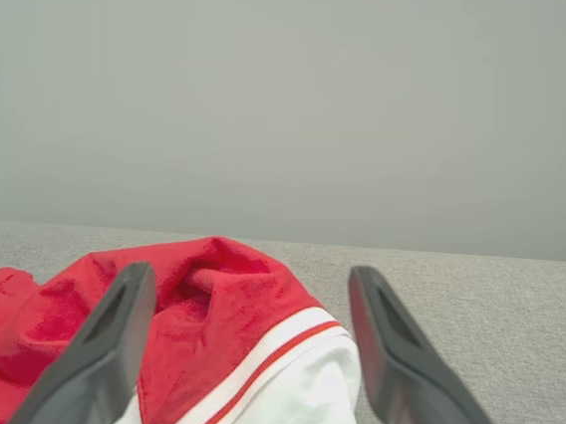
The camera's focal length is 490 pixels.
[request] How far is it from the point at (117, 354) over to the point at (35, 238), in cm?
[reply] 43.2 centimetres
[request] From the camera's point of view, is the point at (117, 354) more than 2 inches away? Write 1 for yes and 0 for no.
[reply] 1
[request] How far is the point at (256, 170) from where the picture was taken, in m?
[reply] 0.663 metres
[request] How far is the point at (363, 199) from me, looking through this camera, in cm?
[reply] 65.1 centimetres
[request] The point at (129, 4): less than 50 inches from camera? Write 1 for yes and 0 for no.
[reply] 1
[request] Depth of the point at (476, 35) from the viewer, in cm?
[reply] 54.8 centimetres
